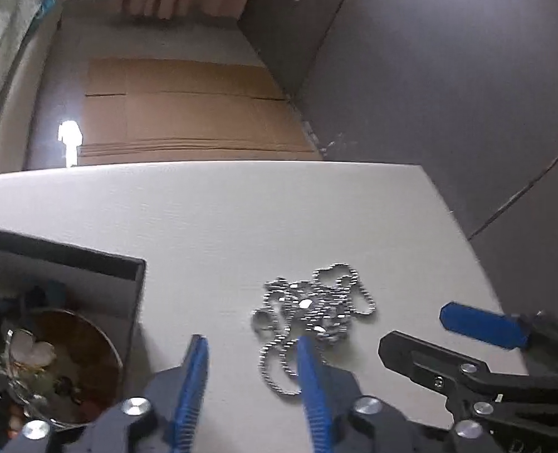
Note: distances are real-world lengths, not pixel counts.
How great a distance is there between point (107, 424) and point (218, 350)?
0.10 metres

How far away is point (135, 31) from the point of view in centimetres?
116.4

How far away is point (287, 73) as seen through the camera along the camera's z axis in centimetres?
116.3

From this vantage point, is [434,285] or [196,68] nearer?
[434,285]

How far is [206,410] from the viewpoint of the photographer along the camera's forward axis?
13.9 cm

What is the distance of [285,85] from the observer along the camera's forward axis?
3.862 ft

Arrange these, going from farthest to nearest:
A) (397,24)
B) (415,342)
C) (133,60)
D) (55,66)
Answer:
(133,60)
(55,66)
(397,24)
(415,342)

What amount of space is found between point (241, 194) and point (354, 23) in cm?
86.4

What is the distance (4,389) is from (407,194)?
31.5 centimetres

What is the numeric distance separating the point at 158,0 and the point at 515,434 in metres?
1.58

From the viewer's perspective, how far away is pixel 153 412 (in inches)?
2.66

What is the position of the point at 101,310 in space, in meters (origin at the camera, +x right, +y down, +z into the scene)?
(-0.078, 0.036, 0.133)

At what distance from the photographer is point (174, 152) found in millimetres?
841

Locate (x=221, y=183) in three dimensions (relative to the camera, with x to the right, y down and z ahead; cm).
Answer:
(-3.7, -2.8, 22.3)

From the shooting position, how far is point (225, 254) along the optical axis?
193mm

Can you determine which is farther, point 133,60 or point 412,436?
point 133,60

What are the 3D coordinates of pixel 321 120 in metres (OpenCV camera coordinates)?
(0.134, -0.331, 1.029)

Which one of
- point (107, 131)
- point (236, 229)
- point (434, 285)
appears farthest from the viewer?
point (107, 131)

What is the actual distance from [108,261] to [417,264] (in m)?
0.22

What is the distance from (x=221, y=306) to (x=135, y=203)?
0.08 m

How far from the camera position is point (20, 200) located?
159 millimetres

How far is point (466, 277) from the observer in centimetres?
26.3

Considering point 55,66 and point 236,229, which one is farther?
point 55,66
